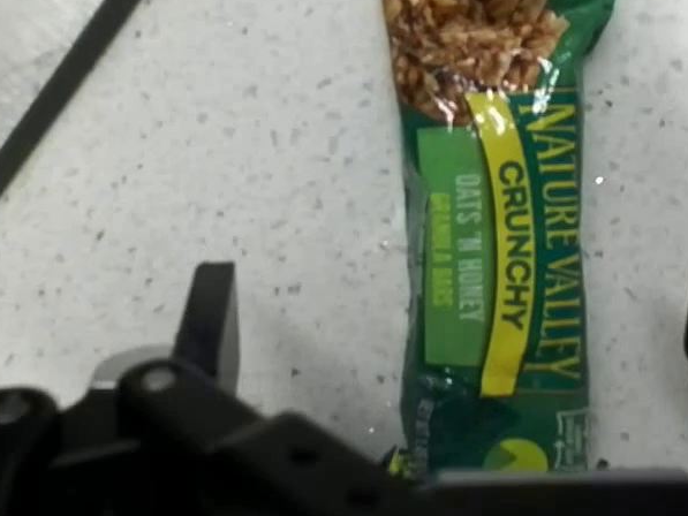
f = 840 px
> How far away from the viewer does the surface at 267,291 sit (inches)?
About 8.4 in
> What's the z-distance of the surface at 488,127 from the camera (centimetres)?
About 17.6 cm
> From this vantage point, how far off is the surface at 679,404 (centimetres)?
About 21.1 cm
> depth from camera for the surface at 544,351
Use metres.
About 0.186 m
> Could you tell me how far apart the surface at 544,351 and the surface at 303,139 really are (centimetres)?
About 7.5 cm
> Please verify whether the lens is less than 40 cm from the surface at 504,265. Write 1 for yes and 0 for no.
1
